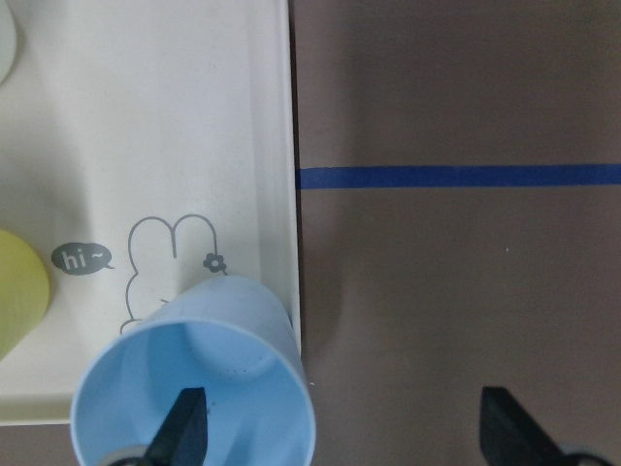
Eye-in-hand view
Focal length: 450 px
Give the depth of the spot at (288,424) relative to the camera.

Approximately 17.6 cm.

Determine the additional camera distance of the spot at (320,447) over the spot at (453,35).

Approximately 4.0 cm.

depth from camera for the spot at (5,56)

Approximately 18.7 cm.

